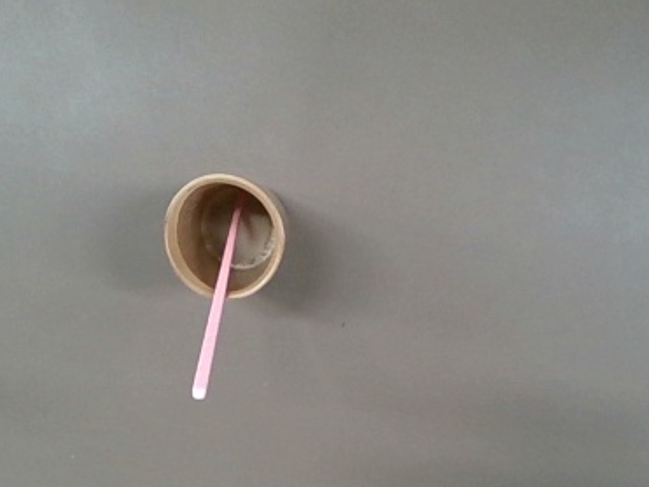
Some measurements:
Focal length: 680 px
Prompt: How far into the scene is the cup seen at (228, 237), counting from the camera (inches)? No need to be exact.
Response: roughly 20in

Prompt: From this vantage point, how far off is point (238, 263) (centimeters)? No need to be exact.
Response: roughly 57cm

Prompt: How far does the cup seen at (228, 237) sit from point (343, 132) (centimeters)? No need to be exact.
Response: roughly 14cm

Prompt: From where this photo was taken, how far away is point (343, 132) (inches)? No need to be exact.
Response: roughly 23in

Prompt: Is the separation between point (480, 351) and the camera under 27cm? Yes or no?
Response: no

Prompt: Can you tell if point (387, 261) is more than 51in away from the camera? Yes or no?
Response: no

